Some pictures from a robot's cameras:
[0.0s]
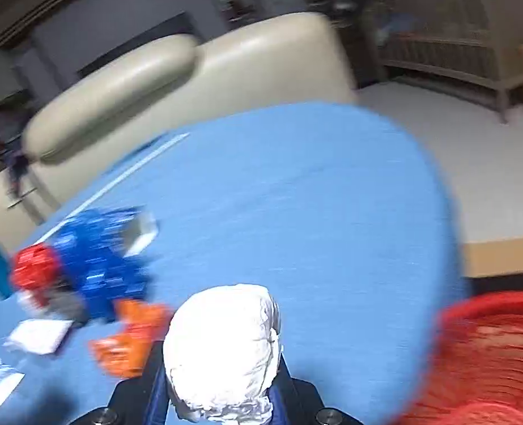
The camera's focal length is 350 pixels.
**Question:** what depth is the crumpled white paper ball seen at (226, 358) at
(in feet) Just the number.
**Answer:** 0.3

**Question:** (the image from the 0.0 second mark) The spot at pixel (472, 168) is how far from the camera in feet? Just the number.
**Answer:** 4.3

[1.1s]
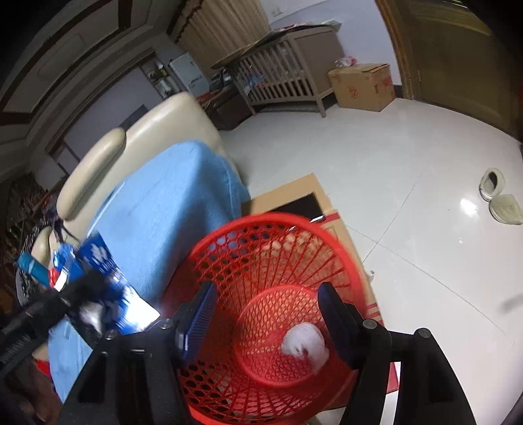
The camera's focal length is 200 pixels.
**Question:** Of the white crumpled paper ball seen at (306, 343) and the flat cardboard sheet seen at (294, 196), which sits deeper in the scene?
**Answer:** flat cardboard sheet

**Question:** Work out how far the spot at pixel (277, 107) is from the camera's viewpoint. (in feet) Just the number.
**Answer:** 7.1

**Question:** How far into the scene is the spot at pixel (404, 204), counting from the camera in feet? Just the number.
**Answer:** 2.5

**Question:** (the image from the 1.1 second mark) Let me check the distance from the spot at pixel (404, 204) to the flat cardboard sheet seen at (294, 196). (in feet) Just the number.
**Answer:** 2.2

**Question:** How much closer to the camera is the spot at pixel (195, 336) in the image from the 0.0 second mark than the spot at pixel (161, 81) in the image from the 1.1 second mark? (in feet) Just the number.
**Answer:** 10.3

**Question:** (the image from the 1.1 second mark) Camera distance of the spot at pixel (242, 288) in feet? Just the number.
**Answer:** 1.0

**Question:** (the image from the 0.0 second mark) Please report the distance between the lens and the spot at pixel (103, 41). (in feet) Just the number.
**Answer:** 12.9

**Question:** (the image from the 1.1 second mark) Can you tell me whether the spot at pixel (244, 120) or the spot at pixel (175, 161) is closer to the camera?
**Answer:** spot at pixel (175, 161)

